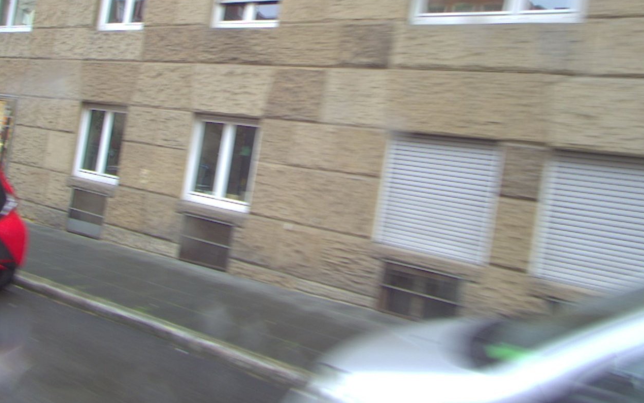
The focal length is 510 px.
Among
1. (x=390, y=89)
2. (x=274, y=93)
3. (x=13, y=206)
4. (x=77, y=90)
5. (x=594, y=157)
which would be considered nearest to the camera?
(x=13, y=206)

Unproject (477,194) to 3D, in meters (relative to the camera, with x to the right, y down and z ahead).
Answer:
(1.85, -0.08, 6.18)

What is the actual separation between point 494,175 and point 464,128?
0.63 m

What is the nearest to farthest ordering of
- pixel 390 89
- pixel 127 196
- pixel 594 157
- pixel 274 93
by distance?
pixel 594 157, pixel 390 89, pixel 274 93, pixel 127 196

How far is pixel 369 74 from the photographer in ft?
22.2

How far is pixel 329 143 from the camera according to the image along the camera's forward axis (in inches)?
274

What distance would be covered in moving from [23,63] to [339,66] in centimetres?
755

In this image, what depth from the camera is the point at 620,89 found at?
5.44 meters

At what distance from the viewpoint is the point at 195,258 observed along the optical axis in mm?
8144

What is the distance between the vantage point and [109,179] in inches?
365

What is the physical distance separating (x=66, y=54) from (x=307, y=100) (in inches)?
225

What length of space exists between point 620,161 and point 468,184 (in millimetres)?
1565

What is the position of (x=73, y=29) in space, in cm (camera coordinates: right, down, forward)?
(-491, -328, 975)

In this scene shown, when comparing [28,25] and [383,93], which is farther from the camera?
[28,25]

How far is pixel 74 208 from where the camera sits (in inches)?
374

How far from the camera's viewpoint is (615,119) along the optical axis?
5431mm

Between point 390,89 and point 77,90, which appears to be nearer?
point 390,89

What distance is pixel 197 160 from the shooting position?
8.27m

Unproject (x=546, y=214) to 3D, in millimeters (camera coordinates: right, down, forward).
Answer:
(2497, 134, 5812)

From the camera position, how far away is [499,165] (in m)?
6.08

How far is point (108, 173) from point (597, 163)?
8.92 m

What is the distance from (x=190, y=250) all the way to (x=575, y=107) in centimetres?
585

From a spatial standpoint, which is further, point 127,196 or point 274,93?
point 127,196
